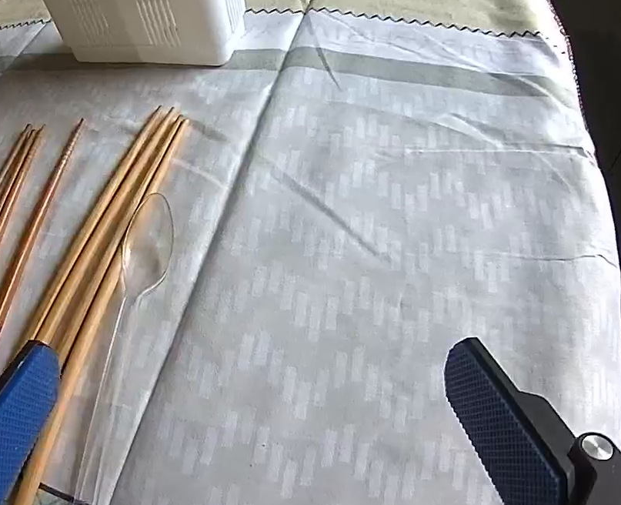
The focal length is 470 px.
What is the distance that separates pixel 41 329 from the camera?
207 millimetres

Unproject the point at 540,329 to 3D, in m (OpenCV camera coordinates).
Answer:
(0.110, 0.037, 0.205)

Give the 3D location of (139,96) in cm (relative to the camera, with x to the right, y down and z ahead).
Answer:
(-11.3, -10.5, 29.2)

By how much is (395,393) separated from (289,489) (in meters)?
0.060

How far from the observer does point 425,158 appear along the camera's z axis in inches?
10.04

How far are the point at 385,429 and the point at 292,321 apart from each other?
64 millimetres

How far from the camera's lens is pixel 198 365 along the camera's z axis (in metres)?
0.203

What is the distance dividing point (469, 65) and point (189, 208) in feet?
0.681

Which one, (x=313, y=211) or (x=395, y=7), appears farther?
(x=395, y=7)

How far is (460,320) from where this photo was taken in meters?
0.210

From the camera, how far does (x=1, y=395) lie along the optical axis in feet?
0.264

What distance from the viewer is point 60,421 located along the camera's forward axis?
0.189m

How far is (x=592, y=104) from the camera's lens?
0.858 metres

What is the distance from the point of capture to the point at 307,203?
243mm

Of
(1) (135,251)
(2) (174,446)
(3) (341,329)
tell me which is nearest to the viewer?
(2) (174,446)

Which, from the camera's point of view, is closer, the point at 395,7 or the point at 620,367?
the point at 620,367

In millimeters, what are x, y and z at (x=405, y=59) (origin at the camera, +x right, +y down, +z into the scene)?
(67, -128, 298)

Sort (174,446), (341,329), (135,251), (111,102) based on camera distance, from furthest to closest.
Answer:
1. (111,102)
2. (135,251)
3. (341,329)
4. (174,446)

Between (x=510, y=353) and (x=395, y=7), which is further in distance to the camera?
(x=395, y=7)

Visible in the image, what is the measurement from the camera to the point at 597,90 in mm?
824

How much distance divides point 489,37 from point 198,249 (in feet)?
0.852

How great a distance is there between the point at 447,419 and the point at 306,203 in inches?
4.97

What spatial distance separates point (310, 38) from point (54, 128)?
0.190 meters
